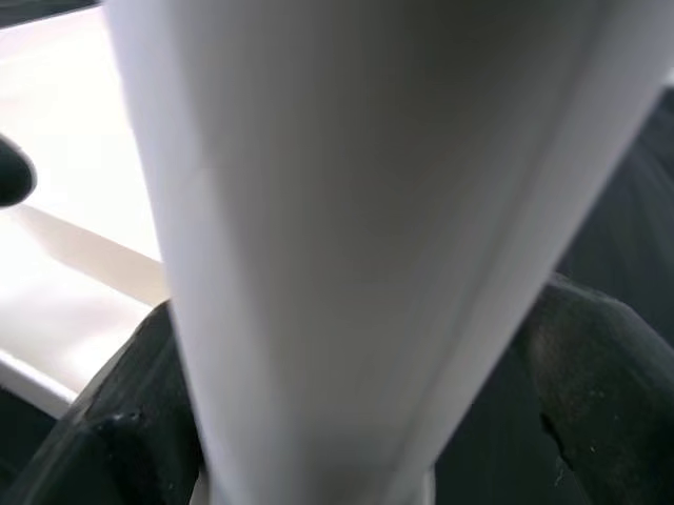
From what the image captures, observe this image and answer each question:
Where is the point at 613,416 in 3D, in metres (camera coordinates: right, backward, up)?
(0.041, -0.064, -0.026)

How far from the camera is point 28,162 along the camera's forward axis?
10.4cm

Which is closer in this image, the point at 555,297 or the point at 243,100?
the point at 243,100

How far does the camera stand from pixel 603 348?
6.5 centimetres

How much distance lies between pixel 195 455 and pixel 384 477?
29 millimetres

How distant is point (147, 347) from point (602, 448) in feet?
0.24

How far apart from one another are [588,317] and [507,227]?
0.02 metres

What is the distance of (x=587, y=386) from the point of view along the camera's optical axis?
67 millimetres

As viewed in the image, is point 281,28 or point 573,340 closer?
point 281,28

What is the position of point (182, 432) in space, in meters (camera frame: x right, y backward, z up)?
(-0.023, -0.063, -0.028)

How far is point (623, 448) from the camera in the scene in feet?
0.20

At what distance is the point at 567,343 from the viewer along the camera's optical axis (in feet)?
0.23

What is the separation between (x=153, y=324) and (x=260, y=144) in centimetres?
3.8

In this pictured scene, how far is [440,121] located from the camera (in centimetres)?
5.3

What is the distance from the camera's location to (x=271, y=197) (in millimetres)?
55

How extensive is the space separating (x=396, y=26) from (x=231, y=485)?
0.232 ft

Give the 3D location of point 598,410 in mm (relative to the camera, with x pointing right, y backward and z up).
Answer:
(41, -66, -26)

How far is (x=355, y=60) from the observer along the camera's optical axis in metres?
0.05

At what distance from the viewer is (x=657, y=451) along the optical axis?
58 mm

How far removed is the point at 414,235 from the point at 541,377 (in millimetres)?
41
